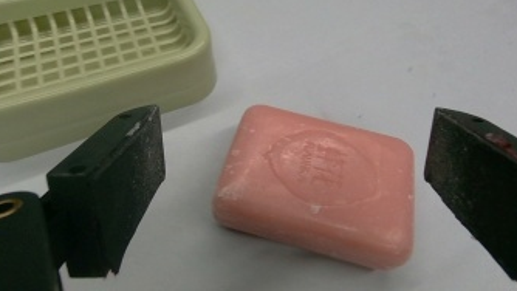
Query: Suppose a camera move to centre the pale green soap dish at [58, 54] is too small. Which side of centre will the pale green soap dish at [58, 54] still be on, left or right?
Result: left
Query: Would nudging the camera leftward bring the pale green soap dish at [58, 54] closer to the middle of the view?
Result: yes
